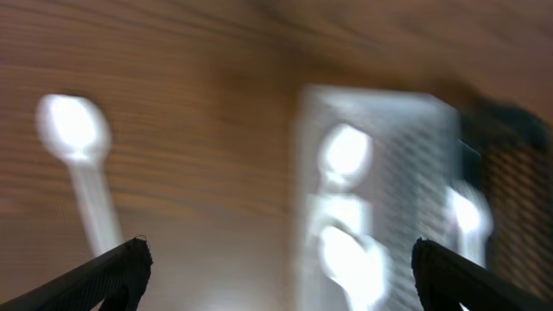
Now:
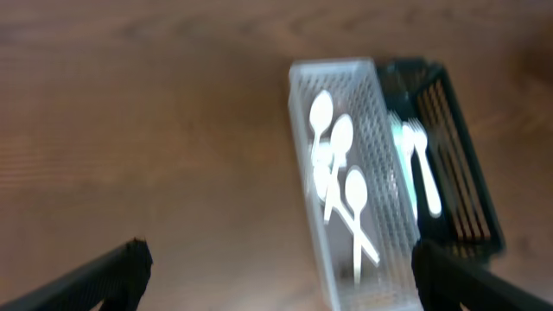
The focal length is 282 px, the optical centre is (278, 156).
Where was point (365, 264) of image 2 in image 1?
out of view
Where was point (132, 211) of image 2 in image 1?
[29, 265]
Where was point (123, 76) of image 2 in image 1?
[49, 43]
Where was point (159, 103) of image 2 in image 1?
[100, 97]
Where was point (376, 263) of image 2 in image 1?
out of view
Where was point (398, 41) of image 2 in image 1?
[473, 58]
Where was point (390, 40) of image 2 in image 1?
[461, 55]
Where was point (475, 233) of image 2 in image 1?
out of view
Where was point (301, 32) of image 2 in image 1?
[338, 19]
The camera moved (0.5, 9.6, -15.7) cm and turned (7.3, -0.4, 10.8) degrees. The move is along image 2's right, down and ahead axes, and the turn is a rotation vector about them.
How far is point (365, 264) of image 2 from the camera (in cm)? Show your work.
Same point in image 1: out of view, so can't triangulate
Estimated depth: about 42.2 cm
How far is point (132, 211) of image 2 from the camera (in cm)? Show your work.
Same point in image 1: (29, 265)
Lens distortion: small
Without the rotation = (29, 265) rotated by (-7.3, 0.4, -10.8) degrees = (45, 357)
Disparity in y = 357 - 211 = 146 px
Pixels from centre = 357 - 156 = 201 px
Depth = (focal length * move down - pixels from centre * move ahead) / disparity = (282 * 9.6 - 201 * (-15.7)) / 146 = (2707.2 - (-3155.7)) / 146 = 5862.9 / 146 = 40.2 cm
